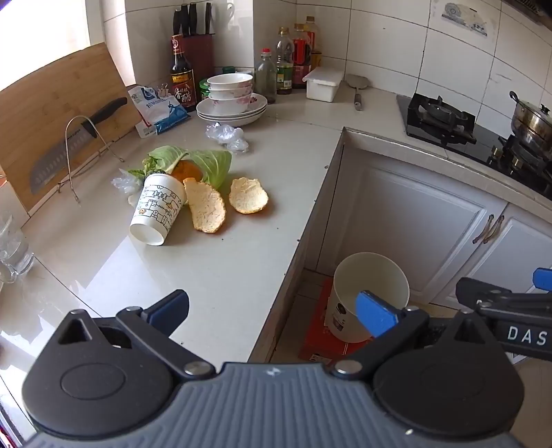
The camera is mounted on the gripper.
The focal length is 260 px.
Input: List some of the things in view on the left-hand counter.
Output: cup, bowls, plates, bottles, leafy greens, knife, cutting board
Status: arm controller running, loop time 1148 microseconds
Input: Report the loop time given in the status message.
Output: 1148 microseconds
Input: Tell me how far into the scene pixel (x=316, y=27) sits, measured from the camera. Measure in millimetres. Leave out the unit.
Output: 785
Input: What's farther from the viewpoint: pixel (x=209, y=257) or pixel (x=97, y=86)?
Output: pixel (x=97, y=86)
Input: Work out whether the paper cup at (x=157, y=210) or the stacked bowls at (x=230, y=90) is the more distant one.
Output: stacked bowls
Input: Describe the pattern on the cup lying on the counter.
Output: The cup is white with rows of small dark marks all over it.
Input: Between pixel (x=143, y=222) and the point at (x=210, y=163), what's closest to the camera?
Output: pixel (x=143, y=222)
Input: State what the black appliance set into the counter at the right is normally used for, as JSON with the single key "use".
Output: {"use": "cooking food"}
